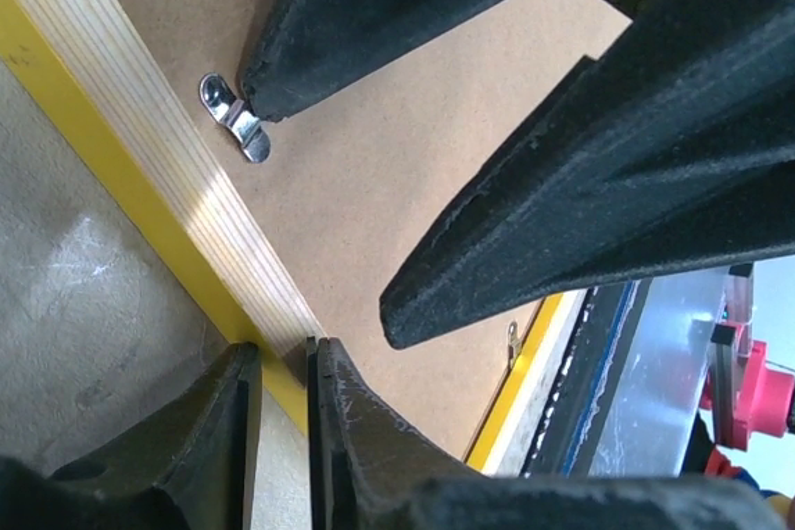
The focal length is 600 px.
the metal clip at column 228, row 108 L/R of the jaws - left
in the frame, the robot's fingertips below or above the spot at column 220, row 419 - above
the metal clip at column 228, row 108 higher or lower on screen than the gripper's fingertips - higher
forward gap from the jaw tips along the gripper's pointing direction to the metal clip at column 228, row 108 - 3 cm
